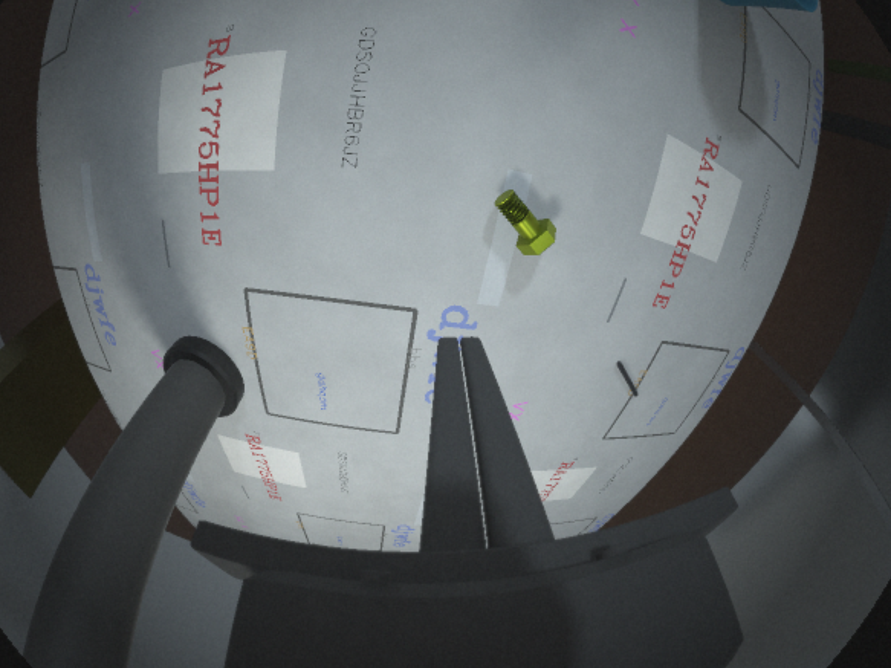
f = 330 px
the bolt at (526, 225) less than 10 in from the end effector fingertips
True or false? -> true
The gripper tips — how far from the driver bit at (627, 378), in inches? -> 10.5 in
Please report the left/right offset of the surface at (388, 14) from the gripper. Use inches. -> 1.3 in left
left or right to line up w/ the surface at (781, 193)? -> right
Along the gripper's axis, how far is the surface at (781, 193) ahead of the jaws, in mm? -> 134 mm
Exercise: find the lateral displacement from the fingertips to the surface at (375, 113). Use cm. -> 4.1 cm left
